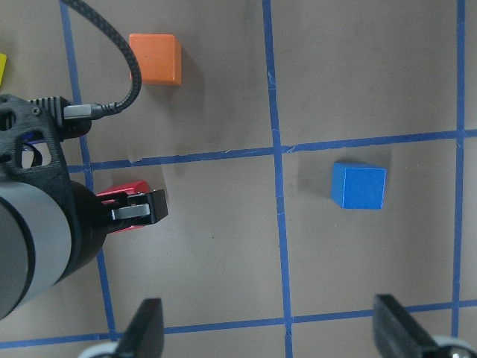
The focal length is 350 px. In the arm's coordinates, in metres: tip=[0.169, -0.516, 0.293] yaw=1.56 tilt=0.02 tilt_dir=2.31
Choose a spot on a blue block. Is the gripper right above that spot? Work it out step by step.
Blue block: at (358, 182)
Going straight down, the gripper lands at: (246, 200)
Offset right in the image ≈ 0.130 m
Offset up in the image ≈ 0.026 m
Image right, in the arm's axes = (cos(yaw), sin(yaw)) = (cos(1.56), sin(1.56)) = (0.011, 1.000)
Image up, in the arm's axes = (-sin(yaw), cos(yaw)) = (-1.000, 0.011)
Move = offset right × image right + offset up × image up = 0.130 × (0.011, 1.000) + 0.026 × (-1.000, 0.011) = (-0.025, 0.130) m
Goal = tip + move = (0.169, -0.516) + (-0.025, 0.130) = (0.144, -0.386) m
Length of the move = √((-0.025)² + 0.130²) = 0.132 m
Lined up (within 0.02 m)? 0.132 ≥ 0.02, so no
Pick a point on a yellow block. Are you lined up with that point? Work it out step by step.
Yellow block: at (2, 56)
Going straight down, the gripper lands at: (246, 200)
Offset right in the image ≈ -0.289 m
Offset up in the image ≈ 0.187 m
Image right, in the arm's axes = (cos(yaw), sin(yaw)) = (cos(1.56), sin(1.56)) = (0.011, 1.000)
Image up, in the arm's axes = (-sin(yaw), cos(yaw)) = (-1.000, 0.011)
Move = offset right × image right + offset up × image up = -0.289 × (0.011, 1.000) + 0.187 × (-1.000, 0.011) = (-0.190, -0.287) m
Goal = tip + move = (0.169, -0.516) + (-0.190, -0.287) = (-0.021, -0.803) m
Length of the move = √((-0.190)² + (-0.287)²) = 0.344 m
Lined up (within 0.02 m)? 0.344 ≥ 0.02, so no
